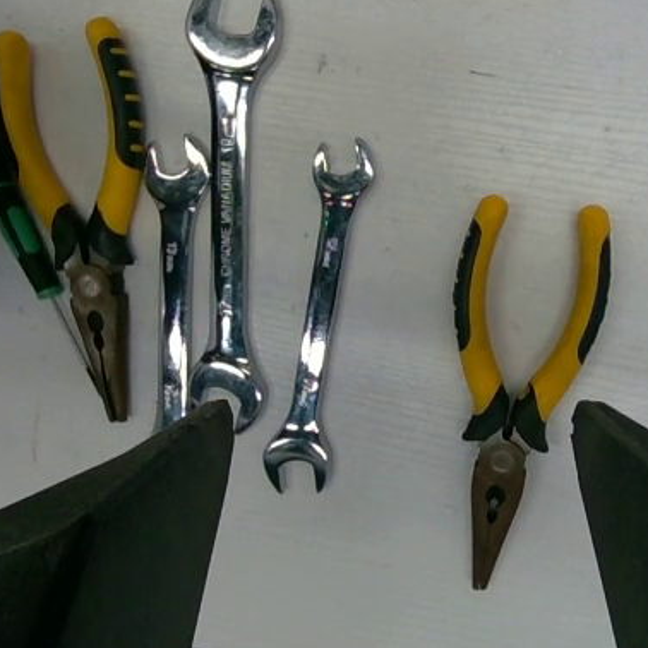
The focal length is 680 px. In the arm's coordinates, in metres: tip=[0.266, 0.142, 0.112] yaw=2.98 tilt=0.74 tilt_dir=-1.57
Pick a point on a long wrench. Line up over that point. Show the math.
Long wrench: at (177, 191)
Where the gripper would land: (449, 338)
Gap right in the image: about -0.111 m
Gap up in the image: about 0.061 m
Image right, in the arm's axes = (cos(yaw), sin(yaw)) = (cos(2.98), sin(2.98)) = (-0.987, 0.161)
Image up, in the arm's axes = (-sin(yaw), cos(yaw)) = (-0.161, -0.987)
Move = gap right * image right + gap up * image up = -0.111 * (-0.987, 0.161) + 0.061 * (-0.161, -0.987) = (0.100, -0.078) m
Target = tip + move = (0.266, 0.142) + (0.100, -0.078) = (0.366, 0.064) m
Distance to move = sqrt(0.100^2 + (-0.078)^2) = 0.127 m
Lined up to begin with (within 0.02 m)? 0.127 >= 0.02, so no
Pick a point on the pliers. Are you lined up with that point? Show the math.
Pliers: at (508, 426)
Where the gripper would land: (449, 338)
Gap right in the image: about 0.024 m
Gap up in the image: about -0.034 m
Image right, in the arm's axes = (cos(yaw), sin(yaw)) = (cos(2.98), sin(2.98)) = (-0.987, 0.161)
Image up, in the arm's axes = (-sin(yaw), cos(yaw)) = (-0.161, -0.987)
Move = gap right * image right + gap up * image up = 0.024 * (-0.987, 0.161) + (-0.034) * (-0.161, -0.987) = (-0.018, 0.037) m
Target = tip + move = (0.266, 0.142) + (-0.018, 0.037) = (0.248, 0.179) m
Distance to move = sqrt((-0.018)^2 + 0.037^2) = 0.041 m
Lined up (within 0.02 m)? 0.041 >= 0.02, so no
